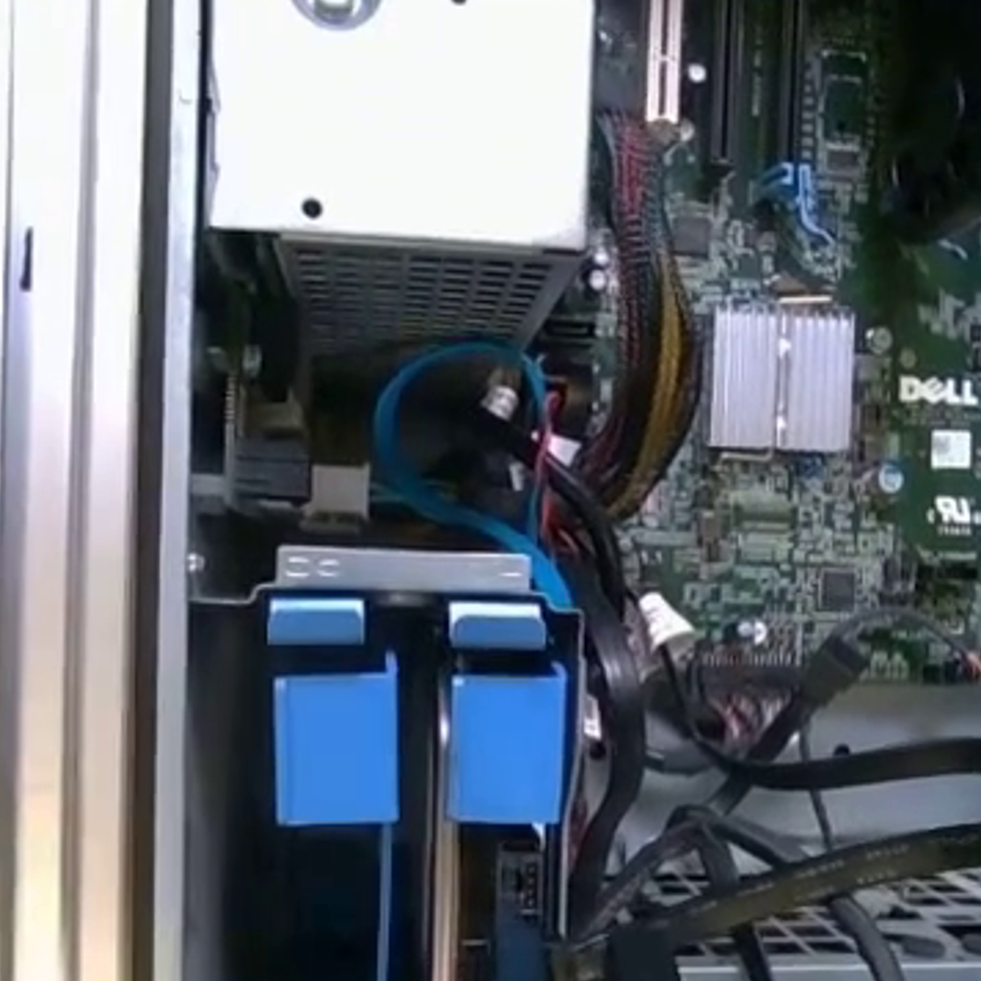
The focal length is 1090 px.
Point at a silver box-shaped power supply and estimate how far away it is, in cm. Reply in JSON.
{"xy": [398, 106], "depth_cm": 17.5}
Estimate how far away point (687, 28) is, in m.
0.317
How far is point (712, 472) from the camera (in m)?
0.330
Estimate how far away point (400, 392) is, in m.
0.251
